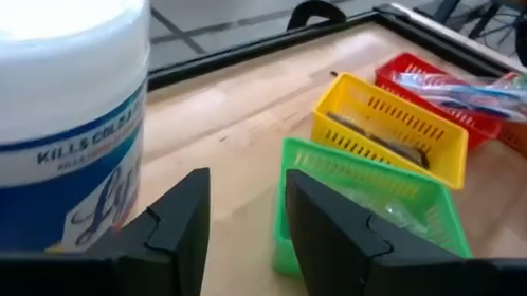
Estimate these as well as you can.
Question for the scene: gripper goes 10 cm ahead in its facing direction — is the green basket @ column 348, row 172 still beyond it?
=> Yes.
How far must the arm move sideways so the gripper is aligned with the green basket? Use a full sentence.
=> Relative to the jaws, the side-to-side position of the green basket is 11.2 cm to the right.
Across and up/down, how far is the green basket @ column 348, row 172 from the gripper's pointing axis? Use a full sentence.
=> In gripper coordinates, pointing the fingers straight at the green basket @ column 348, row 172 calls for a shift of 11.2 cm to the right and 9.1 cm down.
